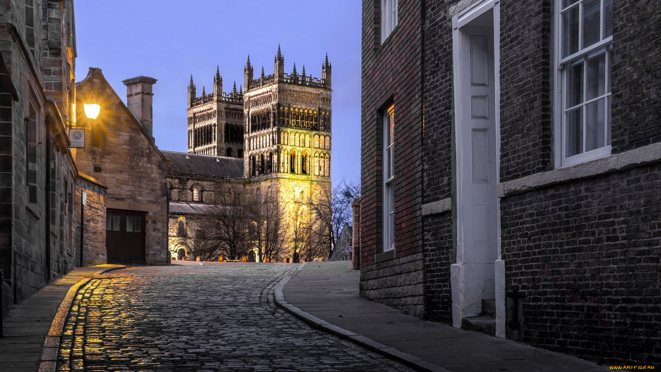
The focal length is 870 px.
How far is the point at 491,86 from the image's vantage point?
12.0m

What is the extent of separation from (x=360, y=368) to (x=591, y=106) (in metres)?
3.65

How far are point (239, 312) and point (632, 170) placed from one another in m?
7.33

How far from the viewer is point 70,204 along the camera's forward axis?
2561 cm

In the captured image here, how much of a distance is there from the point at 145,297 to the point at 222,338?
5.59 m

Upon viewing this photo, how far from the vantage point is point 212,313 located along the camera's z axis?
1348 cm

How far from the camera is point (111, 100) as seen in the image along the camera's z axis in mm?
39094

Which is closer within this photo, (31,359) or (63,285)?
(31,359)

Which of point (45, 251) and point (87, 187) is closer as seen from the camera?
point (45, 251)

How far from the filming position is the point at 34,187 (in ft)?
52.6

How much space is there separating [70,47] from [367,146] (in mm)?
14975

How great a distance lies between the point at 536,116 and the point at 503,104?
870 millimetres

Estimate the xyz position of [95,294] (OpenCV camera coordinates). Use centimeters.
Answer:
(-440, 203, 1627)

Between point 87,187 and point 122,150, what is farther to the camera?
point 122,150

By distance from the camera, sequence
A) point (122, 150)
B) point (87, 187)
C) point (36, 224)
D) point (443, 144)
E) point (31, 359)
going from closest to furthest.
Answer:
point (31, 359) → point (443, 144) → point (36, 224) → point (87, 187) → point (122, 150)

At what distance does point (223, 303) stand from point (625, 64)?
8813 millimetres

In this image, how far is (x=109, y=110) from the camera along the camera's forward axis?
128ft

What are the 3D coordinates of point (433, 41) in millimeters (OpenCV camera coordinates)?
(1529, -2149, 12914)

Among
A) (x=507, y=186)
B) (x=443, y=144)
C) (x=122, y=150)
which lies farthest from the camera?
(x=122, y=150)

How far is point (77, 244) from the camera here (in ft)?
95.8

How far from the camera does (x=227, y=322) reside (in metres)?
12.4

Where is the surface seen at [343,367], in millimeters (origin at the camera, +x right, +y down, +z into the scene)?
(131, 1839, 8820)

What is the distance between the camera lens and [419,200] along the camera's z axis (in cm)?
1320
